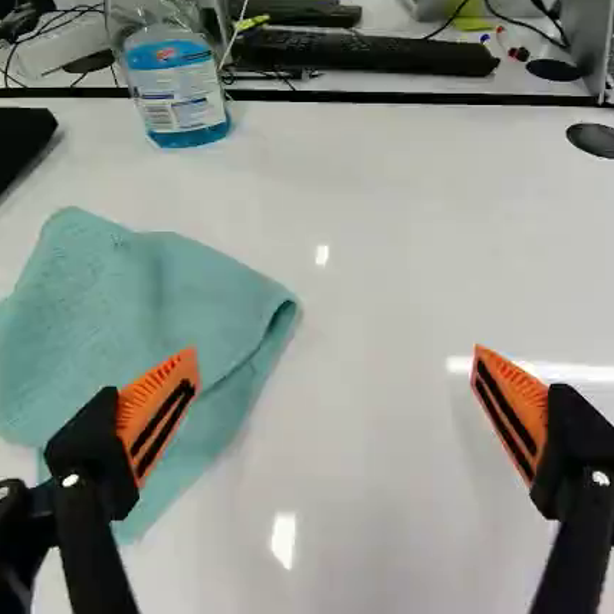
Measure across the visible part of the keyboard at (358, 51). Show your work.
True size ≈ 43.5 cm
Opposite edges: (235, 46), (496, 57)
Size in pixels = √((496 − 235)² + (57 − 46)²) = 261 px
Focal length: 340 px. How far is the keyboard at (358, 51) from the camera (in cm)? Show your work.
Depth = focal length × true size / size in pixels = 340 × 43.5 / 261 = 56.7 cm
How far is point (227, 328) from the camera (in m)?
0.262
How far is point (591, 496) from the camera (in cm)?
9.8
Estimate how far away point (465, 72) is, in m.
0.573
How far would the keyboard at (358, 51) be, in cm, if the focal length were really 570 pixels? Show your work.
Depth = focal length × true size / size in pixels = 570 × 43.5 / 261 = 95.0 cm
